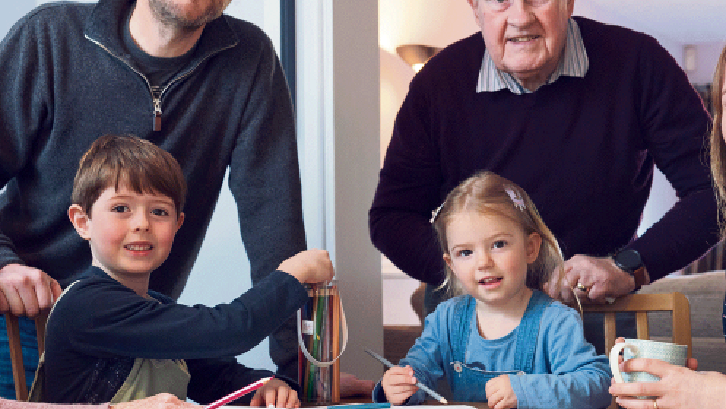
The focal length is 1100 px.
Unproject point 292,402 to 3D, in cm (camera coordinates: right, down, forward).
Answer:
(-10, 29, 159)

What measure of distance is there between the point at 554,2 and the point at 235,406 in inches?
42.0

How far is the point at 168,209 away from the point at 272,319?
0.35 m

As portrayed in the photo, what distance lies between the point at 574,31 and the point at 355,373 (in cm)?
102

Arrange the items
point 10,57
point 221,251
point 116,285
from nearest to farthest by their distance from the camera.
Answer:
point 116,285, point 10,57, point 221,251

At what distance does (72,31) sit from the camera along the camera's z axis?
2.00 meters

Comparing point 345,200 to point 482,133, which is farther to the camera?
point 345,200

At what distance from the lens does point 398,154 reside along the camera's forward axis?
7.60 feet

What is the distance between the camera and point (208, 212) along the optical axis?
2.11 metres

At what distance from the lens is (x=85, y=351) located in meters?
1.55

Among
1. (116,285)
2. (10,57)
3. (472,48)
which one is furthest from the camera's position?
(472,48)

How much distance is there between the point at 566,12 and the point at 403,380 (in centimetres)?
89

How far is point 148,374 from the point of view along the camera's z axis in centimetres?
165

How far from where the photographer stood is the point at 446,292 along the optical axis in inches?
84.1

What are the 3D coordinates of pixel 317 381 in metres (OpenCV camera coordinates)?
(-0.07, 0.27, 1.68)

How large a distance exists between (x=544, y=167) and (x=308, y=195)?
687mm

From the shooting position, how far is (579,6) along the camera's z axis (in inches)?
281

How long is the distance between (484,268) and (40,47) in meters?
0.89

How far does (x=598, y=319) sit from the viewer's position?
218 centimetres

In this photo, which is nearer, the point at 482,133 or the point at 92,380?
the point at 92,380

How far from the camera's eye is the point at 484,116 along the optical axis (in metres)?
2.29

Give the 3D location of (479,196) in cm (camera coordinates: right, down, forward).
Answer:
(20, -1, 195)

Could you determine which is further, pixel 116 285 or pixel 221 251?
pixel 221 251
